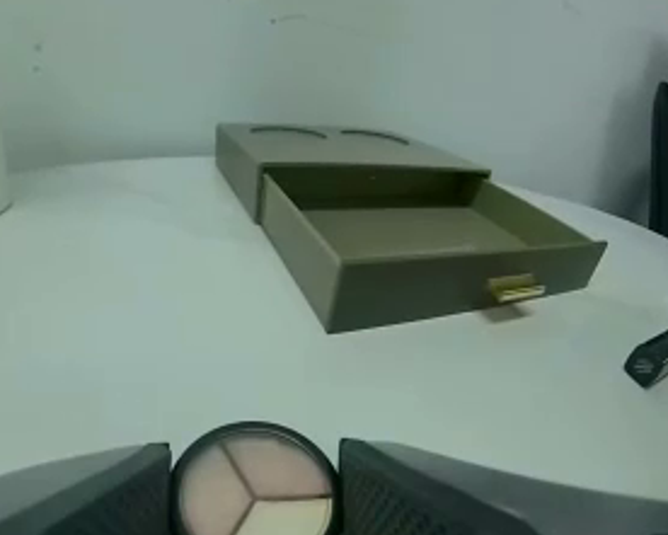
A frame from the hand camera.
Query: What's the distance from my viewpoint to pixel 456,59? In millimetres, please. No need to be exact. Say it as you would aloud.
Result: Five hundred twenty-nine millimetres
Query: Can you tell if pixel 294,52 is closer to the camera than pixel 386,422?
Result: No
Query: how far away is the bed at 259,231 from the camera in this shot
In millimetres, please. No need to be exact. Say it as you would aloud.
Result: Can't see any bed
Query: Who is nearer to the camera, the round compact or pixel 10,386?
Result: The round compact
